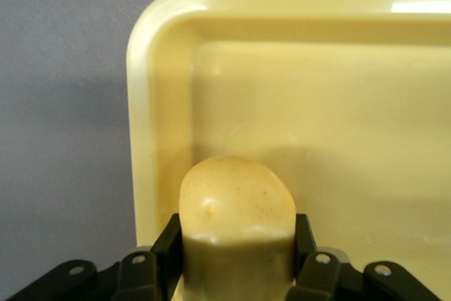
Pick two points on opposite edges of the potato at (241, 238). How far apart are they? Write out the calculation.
Physical size ≈ 4.6 cm
Edges: (182, 238), (295, 238)
Apparent size = 295 − 182 = 113 px
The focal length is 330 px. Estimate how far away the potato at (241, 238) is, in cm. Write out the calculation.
Depth = focal length × physical size / apparent size = 330 × 4.6 / 113 = 13.4 cm
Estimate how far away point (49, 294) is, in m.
0.097
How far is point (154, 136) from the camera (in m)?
0.185
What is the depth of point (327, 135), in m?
0.190
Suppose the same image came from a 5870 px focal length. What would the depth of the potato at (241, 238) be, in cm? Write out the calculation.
Depth = focal length × physical size / apparent size = 5870 × 4.6 / 113 = 239.0 cm
